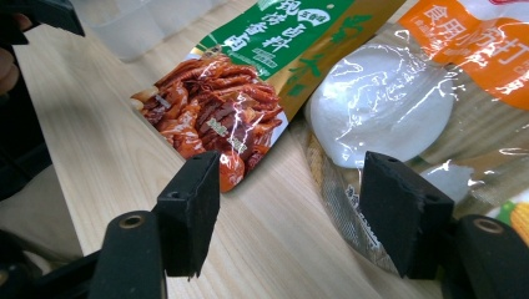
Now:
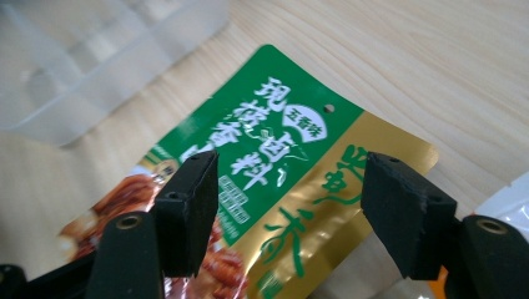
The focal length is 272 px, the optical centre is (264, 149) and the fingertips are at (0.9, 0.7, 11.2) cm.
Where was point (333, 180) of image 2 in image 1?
[337, 36]
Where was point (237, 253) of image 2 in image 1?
[270, 85]
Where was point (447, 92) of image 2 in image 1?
out of view
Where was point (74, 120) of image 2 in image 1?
[138, 42]
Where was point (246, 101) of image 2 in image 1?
[270, 13]
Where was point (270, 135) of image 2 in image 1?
[288, 26]
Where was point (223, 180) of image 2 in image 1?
[257, 50]
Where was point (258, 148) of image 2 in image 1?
[281, 33]
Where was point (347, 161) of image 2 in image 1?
[346, 24]
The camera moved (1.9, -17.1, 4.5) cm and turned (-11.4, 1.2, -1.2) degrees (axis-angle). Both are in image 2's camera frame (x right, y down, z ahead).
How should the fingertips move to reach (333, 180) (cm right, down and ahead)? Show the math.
Match in image 1: (337, 36)
Lens distortion: small
Without the rotation = (337, 36) rotated by (11.4, -1.2, 1.2) degrees = (342, -31)
Parallax in y = -31 - 180 = -211 px
Pixels from centre = -31 - 149 = -180 px
Depth = (focal length · move down - pixels from centre · move ahead) / parallax = (272 · (-17.1) - (-180) · 4.5) / (-211) = (-4651.2 - (-810)) / (-211) = -3841.2 / (-211) = 18.2 cm
Right of the camera = (x - centre x) · depth / focal length = (333 - 264) · 18.2 / 272 = 4.6 cm
Down from the camera = (y - centre y) · depth / focal length = (180 - 149) · 18.2 / 272 = 2.1 cm
From the fingertips = (right, down, depth) - fingertips = (4.6, 2.1, 18.2) - (0.9, 0.7, 11.2) = (3.7, 1.4, 7.0) cm
Would closing now pinch that exact spot? no
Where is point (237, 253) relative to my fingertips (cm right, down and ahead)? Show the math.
Match in image 1: (270, 85)
Lens distortion: small
Without the rotation = (270, 85) rotated by (11.4, -1.2, 1.2) degrees = (267, 24)
Parallax in y = 24 - 253 = -229 px
Pixels from centre = 24 - 149 = -125 px
Depth = (focal length · move down - pixels from centre · move ahead) / parallax = (272 · (-17.1) - (-125) · 4.5) / (-229) = (-4651.2 - (-562.5)) / (-229) = -4088.7 / (-229) = 17.9 cm
Right of the camera = (x - centre x) · depth / focal length = (237 - 264) · 17.9 / 272 = -1.8 cm
Down from the camera = (y - centre y) · depth / focal length = (253 - 149) · 17.9 / 272 = 6.8 cm
From the fingertips = (right, down, depth) - fingertips = (-1.8, 6.8, 17.9) - (0.9, 0.7, 11.2) = (-2.7, 6.1, 6.7) cm
Would closing now pinch that exact spot? no
